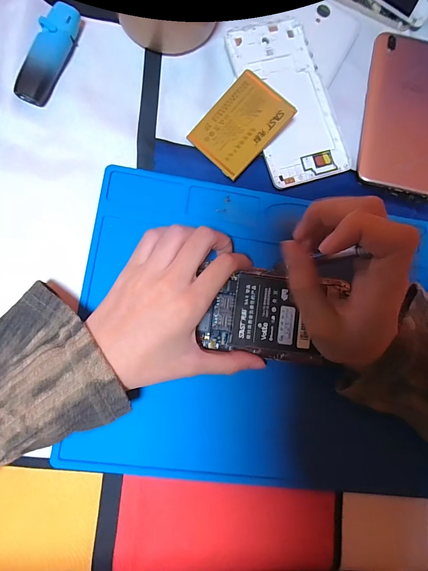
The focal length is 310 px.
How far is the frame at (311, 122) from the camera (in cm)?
26.4
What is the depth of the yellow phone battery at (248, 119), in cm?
24.9
